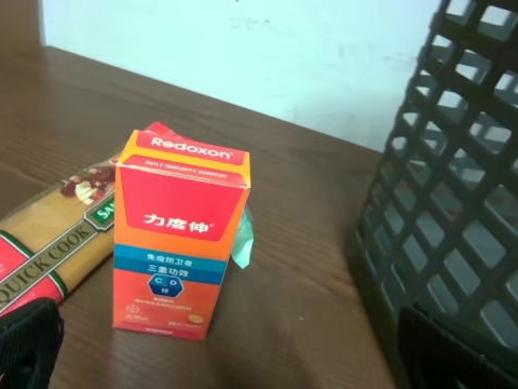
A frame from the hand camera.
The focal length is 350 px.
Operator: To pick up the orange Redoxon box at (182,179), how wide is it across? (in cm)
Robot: 6.5 centimetres
